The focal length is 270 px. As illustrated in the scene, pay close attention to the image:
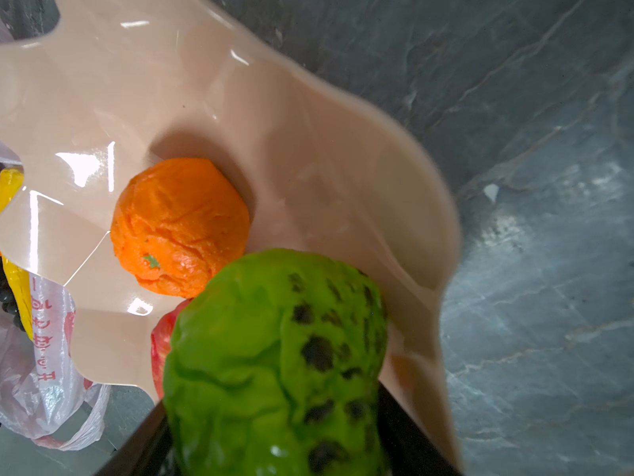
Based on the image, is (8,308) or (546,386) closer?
(546,386)

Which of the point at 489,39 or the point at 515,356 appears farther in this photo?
the point at 515,356

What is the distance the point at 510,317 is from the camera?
0.13 meters

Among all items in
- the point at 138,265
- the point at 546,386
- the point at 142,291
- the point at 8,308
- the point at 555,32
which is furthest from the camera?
the point at 8,308

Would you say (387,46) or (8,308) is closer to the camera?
(387,46)

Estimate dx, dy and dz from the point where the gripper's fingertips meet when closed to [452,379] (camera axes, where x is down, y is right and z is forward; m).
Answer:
(0.019, 0.084, 0.059)

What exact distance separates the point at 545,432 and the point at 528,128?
13.7 cm

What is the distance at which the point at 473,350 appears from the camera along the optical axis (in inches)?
5.56

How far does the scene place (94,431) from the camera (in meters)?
0.27

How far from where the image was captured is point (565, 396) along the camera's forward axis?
0.14 m

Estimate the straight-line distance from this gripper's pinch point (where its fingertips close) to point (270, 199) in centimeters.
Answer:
8.3

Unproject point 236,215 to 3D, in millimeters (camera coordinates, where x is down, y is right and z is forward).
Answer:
(-10, -38, 121)

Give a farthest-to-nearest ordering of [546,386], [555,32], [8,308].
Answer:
1. [8,308]
2. [546,386]
3. [555,32]

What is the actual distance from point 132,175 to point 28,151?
4.9cm

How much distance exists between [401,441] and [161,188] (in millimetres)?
117

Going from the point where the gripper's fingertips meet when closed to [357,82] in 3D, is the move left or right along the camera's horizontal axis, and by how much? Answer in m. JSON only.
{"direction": "right", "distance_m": 0.029}

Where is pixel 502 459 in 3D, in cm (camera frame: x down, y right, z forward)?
(11.4, 10.1, 16.2)

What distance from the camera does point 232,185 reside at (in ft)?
0.42

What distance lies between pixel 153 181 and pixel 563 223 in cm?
16.0

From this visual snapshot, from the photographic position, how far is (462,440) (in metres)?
0.17

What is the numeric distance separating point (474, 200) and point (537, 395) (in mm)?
96

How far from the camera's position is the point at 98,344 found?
0.18 m

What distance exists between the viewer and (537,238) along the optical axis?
0.11 meters

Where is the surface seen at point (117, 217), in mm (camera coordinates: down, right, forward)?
(-9, -92, 111)

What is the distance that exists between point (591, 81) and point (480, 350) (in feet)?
0.35

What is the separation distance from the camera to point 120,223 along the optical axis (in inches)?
4.31

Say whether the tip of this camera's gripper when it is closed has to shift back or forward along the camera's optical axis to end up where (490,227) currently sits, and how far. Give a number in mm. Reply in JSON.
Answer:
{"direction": "forward", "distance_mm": 23}
